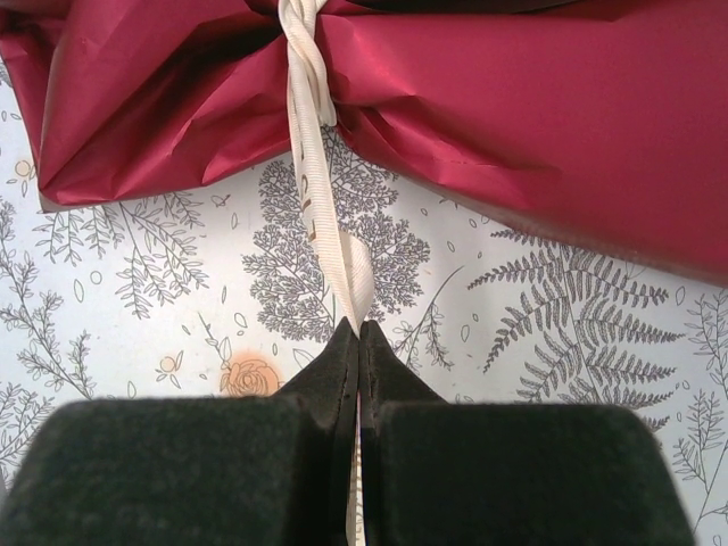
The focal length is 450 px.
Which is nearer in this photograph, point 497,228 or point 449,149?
point 449,149

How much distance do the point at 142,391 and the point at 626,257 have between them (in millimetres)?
240

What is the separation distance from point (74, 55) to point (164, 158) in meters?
0.041

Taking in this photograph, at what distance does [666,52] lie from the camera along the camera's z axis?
0.154m

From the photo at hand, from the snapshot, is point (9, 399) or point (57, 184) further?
point (9, 399)

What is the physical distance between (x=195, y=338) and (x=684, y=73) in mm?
232

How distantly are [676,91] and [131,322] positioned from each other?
25.2 cm

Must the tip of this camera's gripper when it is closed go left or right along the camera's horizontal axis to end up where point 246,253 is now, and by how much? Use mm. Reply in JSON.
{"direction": "left", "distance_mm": 57}

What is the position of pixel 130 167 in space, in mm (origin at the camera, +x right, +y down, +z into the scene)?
(-89, -39, 167)

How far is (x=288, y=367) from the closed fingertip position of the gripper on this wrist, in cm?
8.9

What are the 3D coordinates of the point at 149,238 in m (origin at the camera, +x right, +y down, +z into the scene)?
(-0.107, -0.016, 0.219)

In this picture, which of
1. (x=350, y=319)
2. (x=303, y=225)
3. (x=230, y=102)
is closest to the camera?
(x=350, y=319)

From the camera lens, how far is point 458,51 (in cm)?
15.1

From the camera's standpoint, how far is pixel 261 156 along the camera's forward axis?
176 mm

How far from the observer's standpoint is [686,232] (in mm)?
172

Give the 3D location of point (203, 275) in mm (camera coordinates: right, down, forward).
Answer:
(-81, 2, 221)

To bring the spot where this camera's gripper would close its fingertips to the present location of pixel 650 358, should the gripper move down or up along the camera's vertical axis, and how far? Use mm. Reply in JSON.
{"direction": "down", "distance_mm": 25}

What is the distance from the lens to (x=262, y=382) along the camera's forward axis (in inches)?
8.88

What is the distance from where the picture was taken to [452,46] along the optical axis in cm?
15.1

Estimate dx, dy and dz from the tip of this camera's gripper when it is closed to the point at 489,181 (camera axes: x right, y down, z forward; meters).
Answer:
(0.049, -0.054, 0.022)

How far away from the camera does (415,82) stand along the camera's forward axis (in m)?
0.153

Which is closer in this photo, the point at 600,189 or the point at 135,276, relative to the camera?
the point at 600,189

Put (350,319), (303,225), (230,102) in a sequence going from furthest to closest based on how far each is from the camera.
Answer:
(303,225), (230,102), (350,319)

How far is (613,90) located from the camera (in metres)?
0.153

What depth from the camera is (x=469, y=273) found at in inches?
8.71

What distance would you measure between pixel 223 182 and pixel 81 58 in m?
0.080

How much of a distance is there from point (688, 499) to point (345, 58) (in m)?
0.273
